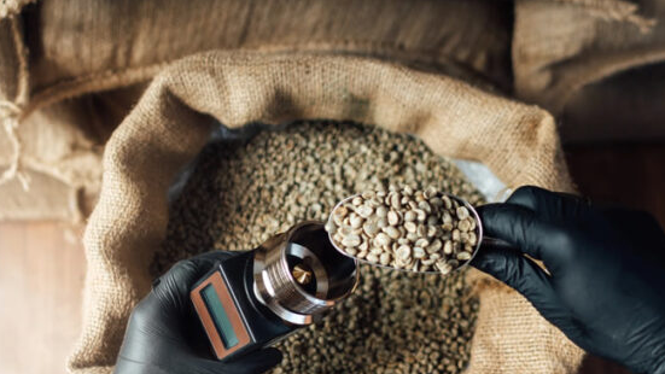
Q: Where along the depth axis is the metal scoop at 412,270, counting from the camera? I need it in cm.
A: 60.3
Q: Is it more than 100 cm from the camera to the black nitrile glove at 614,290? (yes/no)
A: no
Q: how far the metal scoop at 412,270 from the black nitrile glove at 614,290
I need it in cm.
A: 12.8
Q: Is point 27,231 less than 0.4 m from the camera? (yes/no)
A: no
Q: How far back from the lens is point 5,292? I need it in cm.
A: 95.4
